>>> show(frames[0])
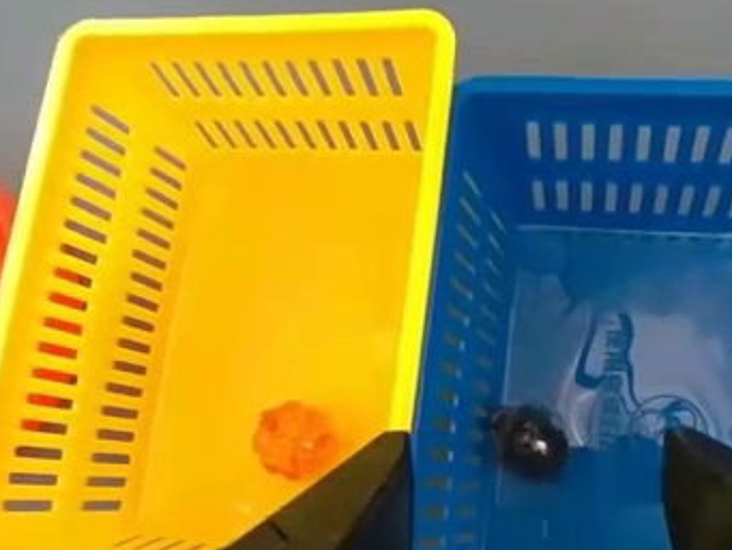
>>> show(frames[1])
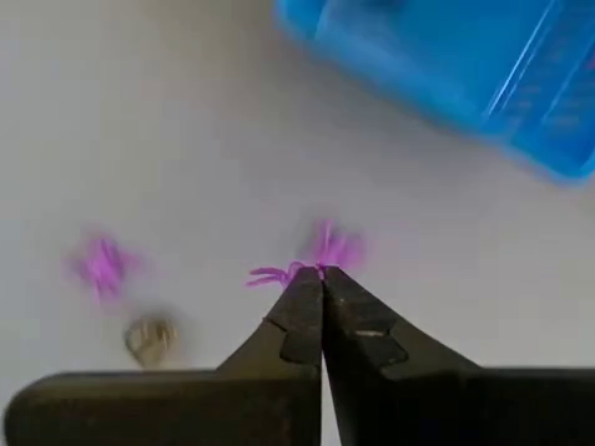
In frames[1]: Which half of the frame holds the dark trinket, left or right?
left
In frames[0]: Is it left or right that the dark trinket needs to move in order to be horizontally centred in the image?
left
